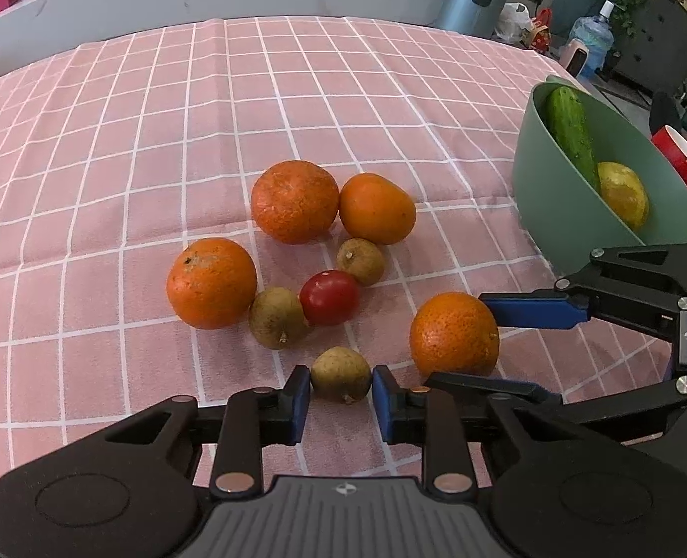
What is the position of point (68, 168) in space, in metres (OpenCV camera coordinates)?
(-0.206, -0.084, 0.214)

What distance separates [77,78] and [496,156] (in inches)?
16.79

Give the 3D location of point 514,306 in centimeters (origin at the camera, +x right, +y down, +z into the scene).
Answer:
(8.2, 1.3, 16.6)

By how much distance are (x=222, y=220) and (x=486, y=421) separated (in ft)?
0.588

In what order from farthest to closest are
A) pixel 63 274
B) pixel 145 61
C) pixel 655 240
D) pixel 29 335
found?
pixel 145 61 > pixel 655 240 > pixel 63 274 > pixel 29 335

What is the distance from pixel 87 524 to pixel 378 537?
0.045 metres

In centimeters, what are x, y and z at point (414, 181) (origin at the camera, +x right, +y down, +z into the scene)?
(5.0, -6.9, 25.4)

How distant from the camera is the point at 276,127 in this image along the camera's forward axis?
264mm

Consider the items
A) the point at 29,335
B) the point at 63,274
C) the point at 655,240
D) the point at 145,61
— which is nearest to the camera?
the point at 29,335

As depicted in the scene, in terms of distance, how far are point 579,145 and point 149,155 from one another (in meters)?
0.310

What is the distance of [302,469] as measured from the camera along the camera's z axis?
153 mm

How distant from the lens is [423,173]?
261 mm

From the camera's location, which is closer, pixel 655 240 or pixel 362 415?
pixel 362 415

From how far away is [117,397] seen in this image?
15.1cm

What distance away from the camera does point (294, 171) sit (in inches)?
7.36

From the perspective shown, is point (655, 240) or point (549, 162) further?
point (655, 240)

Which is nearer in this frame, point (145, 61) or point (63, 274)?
point (63, 274)

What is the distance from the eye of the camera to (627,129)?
0.824ft

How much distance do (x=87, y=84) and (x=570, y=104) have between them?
43.8 cm

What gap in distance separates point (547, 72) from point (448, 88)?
28.0cm

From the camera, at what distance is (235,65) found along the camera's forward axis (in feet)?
1.003

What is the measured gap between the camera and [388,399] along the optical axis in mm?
115

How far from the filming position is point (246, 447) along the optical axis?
0.240 feet
